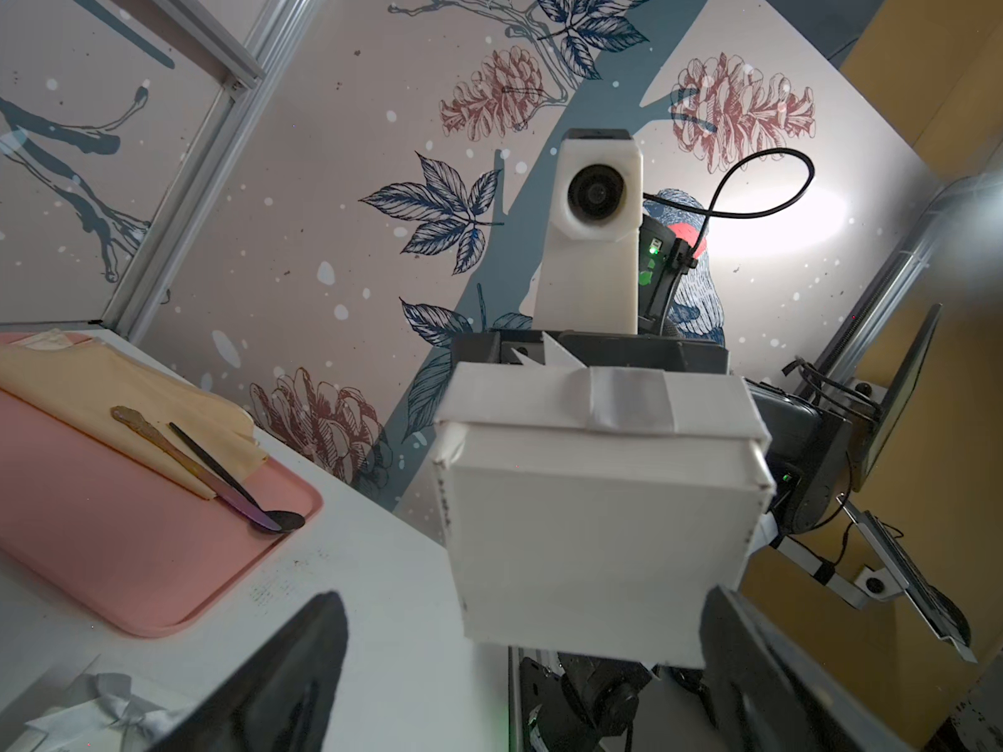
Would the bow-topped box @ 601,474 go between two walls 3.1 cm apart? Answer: no
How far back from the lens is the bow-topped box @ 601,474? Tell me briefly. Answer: About 9 cm from the camera.
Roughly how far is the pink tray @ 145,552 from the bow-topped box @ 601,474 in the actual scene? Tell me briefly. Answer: Roughly 47 cm.
